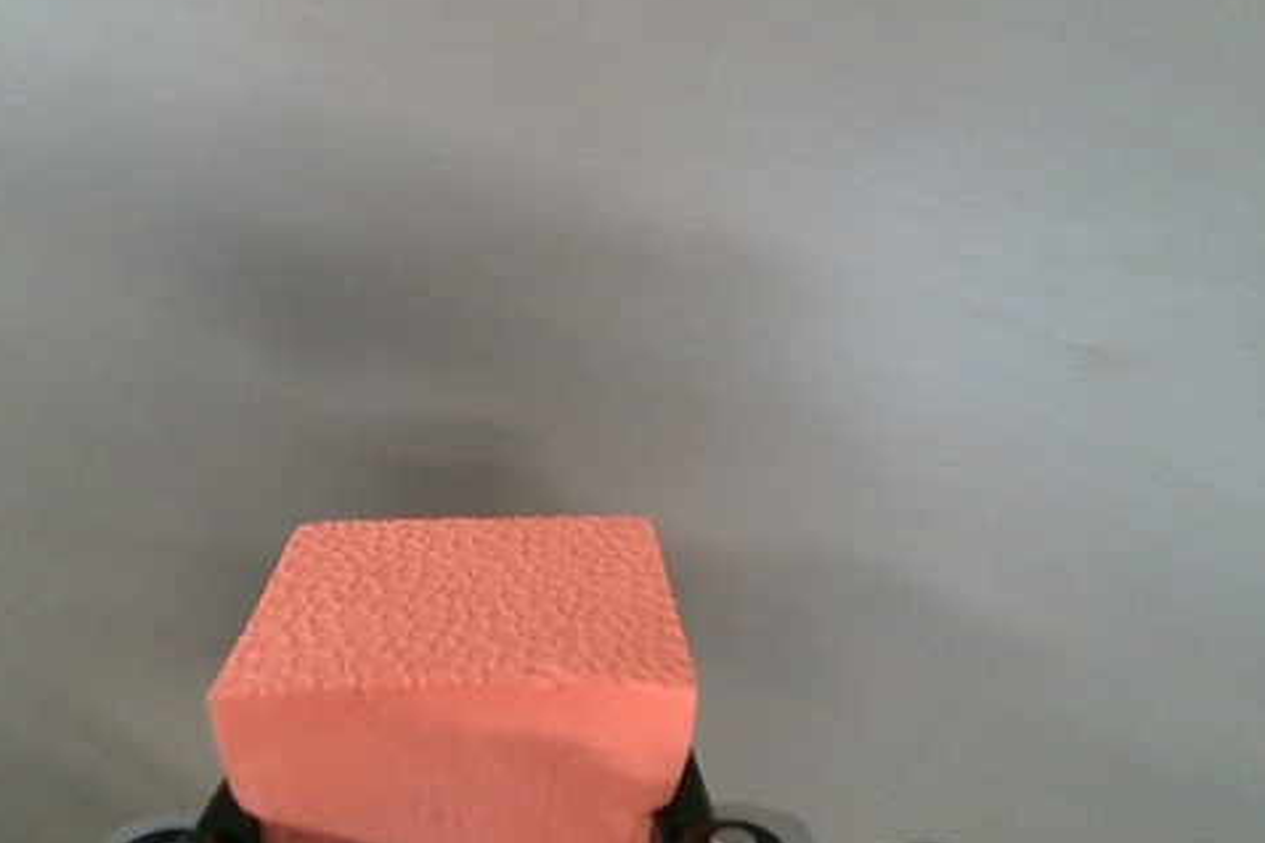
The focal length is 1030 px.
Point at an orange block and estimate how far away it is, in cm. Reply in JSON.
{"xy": [449, 701], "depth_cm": 12.1}
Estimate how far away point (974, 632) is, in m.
0.24
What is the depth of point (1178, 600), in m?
0.23
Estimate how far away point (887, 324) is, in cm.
23.4
